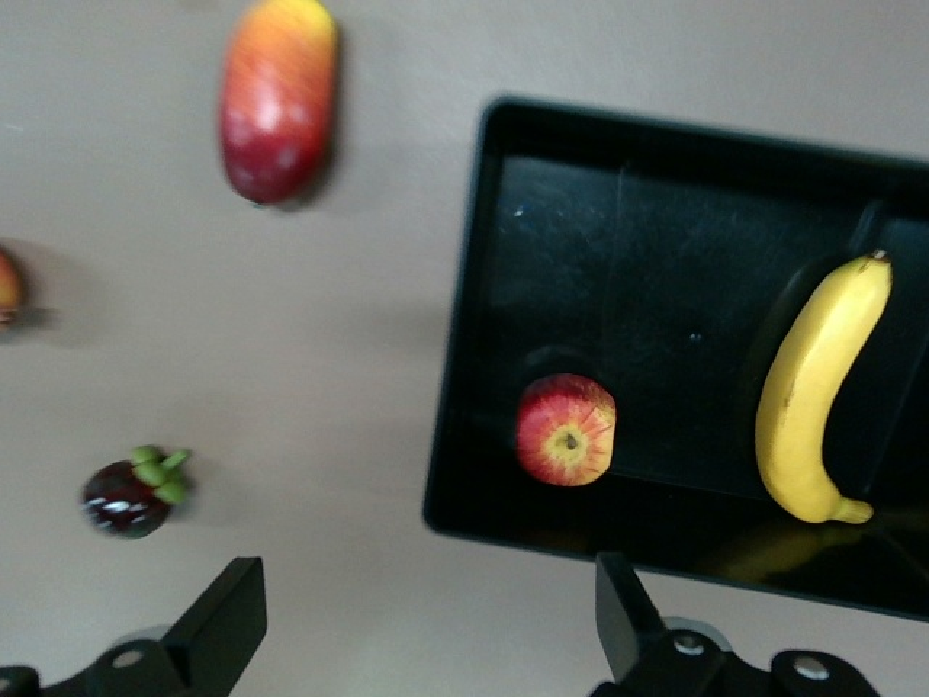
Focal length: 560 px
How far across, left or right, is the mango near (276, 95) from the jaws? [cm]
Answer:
left by 9.9
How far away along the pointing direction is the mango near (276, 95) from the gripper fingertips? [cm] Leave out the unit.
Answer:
17.0
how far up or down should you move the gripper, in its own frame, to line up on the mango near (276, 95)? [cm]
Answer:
up by 19.5
